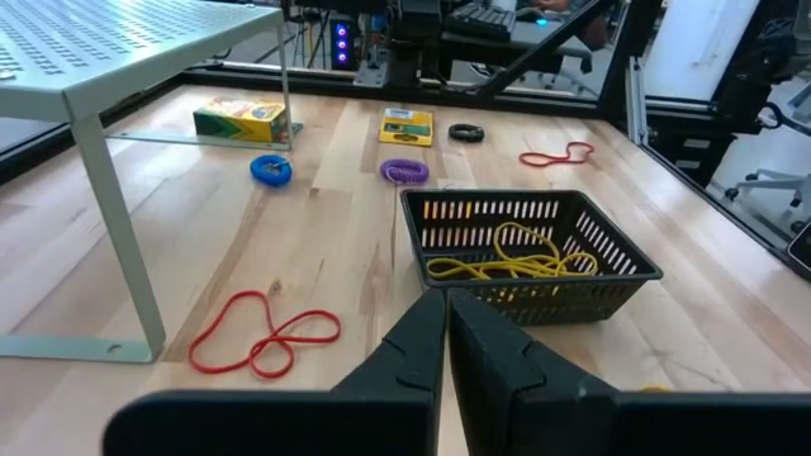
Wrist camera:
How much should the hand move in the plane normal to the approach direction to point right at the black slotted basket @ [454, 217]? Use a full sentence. In the gripper's own frame, pointing the fingers straight at the black slotted basket @ [454, 217] calls for a shift of 1.0 inches to the right and 1.9 inches down.
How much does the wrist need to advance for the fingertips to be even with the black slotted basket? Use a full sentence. The remaining forward travel before the fingers are even with the black slotted basket is 8.8 inches.
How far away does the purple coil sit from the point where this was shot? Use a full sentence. The purple coil sits 18.3 inches from the camera.
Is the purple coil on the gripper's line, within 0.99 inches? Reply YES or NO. NO
